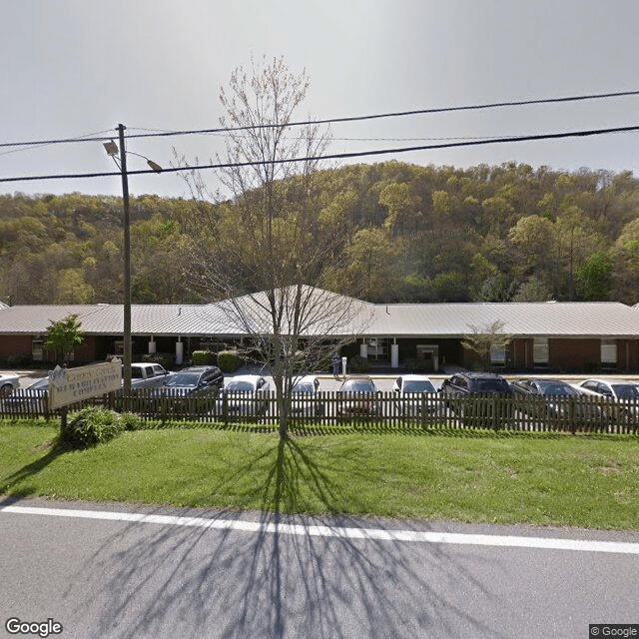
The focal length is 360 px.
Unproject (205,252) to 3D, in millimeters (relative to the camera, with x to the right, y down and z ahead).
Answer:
(-2784, -1641, 8875)

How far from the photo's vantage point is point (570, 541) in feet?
15.9

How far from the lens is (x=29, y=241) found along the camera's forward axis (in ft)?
202

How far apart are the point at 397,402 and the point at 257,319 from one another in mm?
4878

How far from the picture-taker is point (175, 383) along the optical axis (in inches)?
563

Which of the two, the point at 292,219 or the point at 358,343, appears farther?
the point at 358,343

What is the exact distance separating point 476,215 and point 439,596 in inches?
3181

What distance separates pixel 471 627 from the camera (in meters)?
3.50

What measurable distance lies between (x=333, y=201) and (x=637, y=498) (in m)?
8.04

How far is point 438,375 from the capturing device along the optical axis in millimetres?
22172

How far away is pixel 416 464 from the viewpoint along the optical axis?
720 centimetres

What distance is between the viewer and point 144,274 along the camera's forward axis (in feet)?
169

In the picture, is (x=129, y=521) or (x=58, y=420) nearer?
(x=129, y=521)

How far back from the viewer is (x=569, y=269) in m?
53.8

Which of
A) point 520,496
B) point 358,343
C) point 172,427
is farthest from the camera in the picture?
point 358,343

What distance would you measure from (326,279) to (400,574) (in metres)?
6.30

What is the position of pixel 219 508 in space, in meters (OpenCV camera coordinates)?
(-1.59, 3.00, 5.78)

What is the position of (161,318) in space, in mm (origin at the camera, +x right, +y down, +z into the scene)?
(-12255, -116, 28219)

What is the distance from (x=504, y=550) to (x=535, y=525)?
0.93m

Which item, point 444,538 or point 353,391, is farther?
point 353,391

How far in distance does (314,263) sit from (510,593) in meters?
6.61

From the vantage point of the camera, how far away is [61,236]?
67500 mm

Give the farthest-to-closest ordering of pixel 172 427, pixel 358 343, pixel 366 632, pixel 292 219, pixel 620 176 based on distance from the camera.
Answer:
pixel 620 176
pixel 358 343
pixel 172 427
pixel 292 219
pixel 366 632
